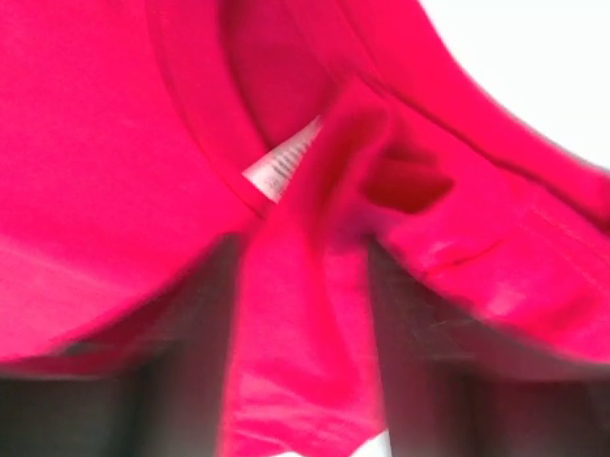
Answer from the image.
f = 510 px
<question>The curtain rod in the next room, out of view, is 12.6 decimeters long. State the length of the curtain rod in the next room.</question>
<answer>12.6 decimeters</answer>
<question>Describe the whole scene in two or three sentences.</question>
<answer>Bright pinkish-red cloth with folds and seams fills most of the view, and a small white tag with printing pokes out near the middle. Two dark, blurry gripper fingers reach in from the bottom. A plain white surface shows at the upper right and in small patches at the bottom.</answer>
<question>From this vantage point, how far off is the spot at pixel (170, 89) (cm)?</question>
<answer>About 17.0 cm</answer>
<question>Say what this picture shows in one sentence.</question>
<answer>A close-up of bunched, bright pinkish-red fabric with a small white tag, seen between two dark, blurry gripper fingers.</answer>
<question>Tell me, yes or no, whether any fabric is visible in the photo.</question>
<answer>Yes, there is fabric in the photo.</answer>
